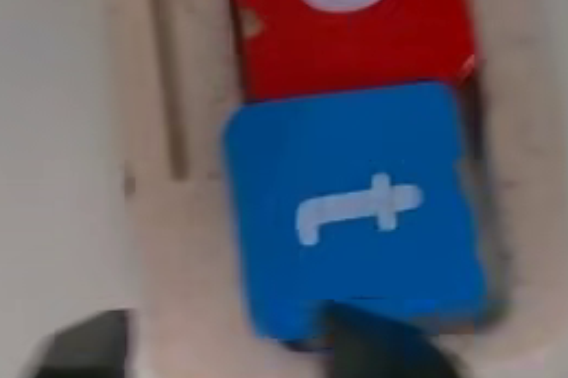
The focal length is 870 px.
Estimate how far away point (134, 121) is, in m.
0.129
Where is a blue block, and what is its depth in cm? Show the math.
Pixel: (352, 208)
Opposite edges: (239, 228), (466, 198)
Apparent size = sqrt((466 - 239)^2 + (228 - 198)^2) = 229 px
Actual size ≈ 3.0 cm
Depth = focal length * actual size / apparent size = 870 * 3.0 / 229 = 11.4 cm
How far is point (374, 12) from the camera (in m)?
0.116
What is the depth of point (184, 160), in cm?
12.7
